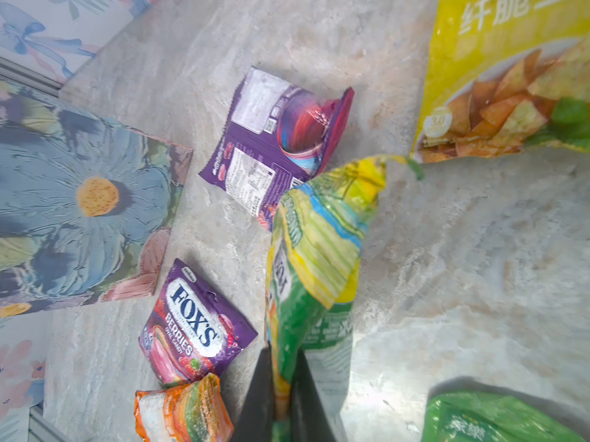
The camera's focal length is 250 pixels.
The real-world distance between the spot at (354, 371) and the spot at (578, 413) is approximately 0.13 metres.
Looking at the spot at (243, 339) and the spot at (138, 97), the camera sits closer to the spot at (243, 339).
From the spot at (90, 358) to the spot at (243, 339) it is 0.38 metres.
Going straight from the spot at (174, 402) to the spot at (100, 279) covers 0.15 metres.
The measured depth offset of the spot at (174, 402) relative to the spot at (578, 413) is 0.10 metres.
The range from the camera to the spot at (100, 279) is 0.26 metres.
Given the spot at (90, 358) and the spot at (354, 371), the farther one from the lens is the spot at (90, 358).
